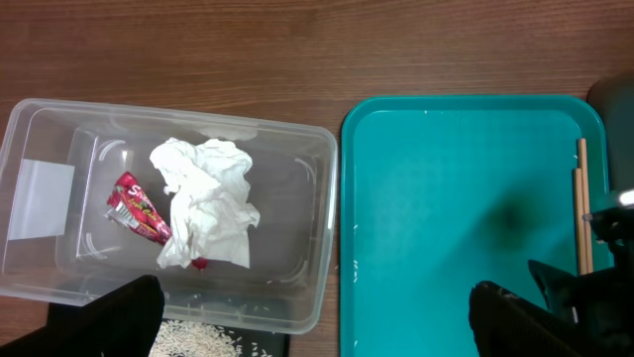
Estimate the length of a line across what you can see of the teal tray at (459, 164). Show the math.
Actual size ≈ 27.2 cm
Opposite edges: (342, 226), (574, 226)
Size in pixels = 574 − 342 = 232 px
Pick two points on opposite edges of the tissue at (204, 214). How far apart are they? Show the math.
Actual size ≈ 12.5 cm
Opposite edges: (204, 143), (204, 257)
Size in pixels = 257 − 143 = 114 px
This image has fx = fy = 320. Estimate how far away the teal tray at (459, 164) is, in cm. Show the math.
Distance from the camera = focal length × actual size / size in pixels = 320 × 27.2 / 232 = 37.5 cm
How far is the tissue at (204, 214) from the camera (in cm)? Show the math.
Distance from the camera = focal length × actual size / size in pixels = 320 × 12.5 / 114 = 35.1 cm
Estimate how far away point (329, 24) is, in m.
0.41
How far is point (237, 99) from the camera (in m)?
0.41
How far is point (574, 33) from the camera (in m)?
0.40
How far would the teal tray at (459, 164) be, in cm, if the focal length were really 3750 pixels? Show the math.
Distance from the camera = focal length × actual size / size in pixels = 3750 × 27.2 / 232 = 439.7 cm
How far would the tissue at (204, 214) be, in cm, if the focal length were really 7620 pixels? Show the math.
Distance from the camera = focal length × actual size / size in pixels = 7620 × 12.5 / 114 = 835.5 cm
